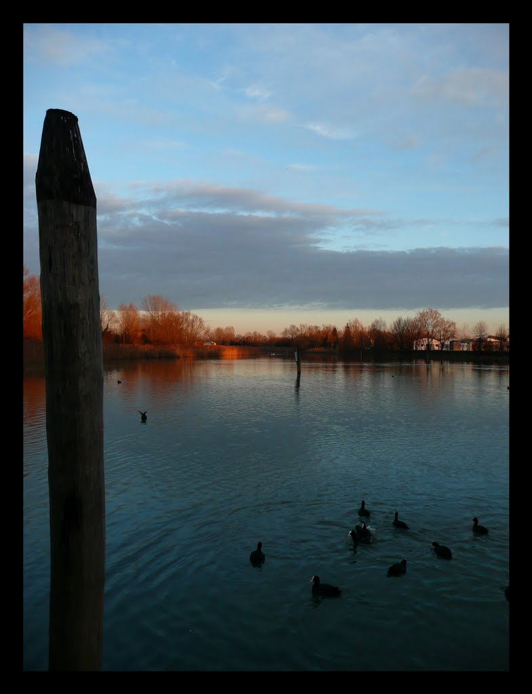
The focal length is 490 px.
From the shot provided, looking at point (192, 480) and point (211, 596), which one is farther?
point (192, 480)

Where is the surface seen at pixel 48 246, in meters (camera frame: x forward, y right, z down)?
(3.59, -1.60, -0.74)

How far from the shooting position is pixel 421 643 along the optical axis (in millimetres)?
6574

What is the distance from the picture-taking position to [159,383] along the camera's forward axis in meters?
45.5

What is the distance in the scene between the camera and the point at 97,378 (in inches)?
148

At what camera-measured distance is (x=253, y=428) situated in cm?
2283

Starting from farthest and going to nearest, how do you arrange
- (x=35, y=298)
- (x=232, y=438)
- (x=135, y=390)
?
(x=35, y=298), (x=135, y=390), (x=232, y=438)

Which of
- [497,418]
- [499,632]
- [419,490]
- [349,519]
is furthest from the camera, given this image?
[497,418]

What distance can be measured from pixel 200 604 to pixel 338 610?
2086mm

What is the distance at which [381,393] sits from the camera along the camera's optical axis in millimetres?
38562

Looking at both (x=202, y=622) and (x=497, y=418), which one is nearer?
(x=202, y=622)

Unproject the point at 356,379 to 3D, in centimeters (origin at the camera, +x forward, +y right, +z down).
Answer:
(5328, 982, 351)

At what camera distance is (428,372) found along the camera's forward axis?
66.6 m

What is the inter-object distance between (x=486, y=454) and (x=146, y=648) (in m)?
14.7

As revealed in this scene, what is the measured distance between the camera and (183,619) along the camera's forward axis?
23.2 feet

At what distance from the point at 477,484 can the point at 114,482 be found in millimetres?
10300

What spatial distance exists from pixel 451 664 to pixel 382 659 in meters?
0.85

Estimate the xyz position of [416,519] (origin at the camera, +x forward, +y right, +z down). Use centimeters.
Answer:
(1105, 340, 389)

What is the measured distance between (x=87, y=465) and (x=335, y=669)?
446 centimetres

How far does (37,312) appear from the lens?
67.5m

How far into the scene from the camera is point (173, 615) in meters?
7.18

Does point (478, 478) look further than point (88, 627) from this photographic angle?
Yes

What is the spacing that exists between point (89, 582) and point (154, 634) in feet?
12.0
